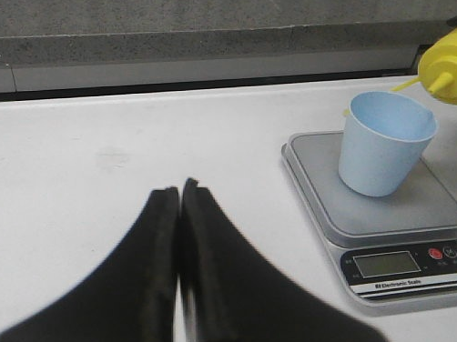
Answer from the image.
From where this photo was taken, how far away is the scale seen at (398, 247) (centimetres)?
around 40.9 centimetres
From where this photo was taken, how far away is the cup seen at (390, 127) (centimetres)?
around 43.7 centimetres
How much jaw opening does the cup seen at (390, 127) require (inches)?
around 2.7 inches
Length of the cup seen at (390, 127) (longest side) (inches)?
around 4.0 inches
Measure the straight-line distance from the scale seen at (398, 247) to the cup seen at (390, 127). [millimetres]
around 112 millimetres
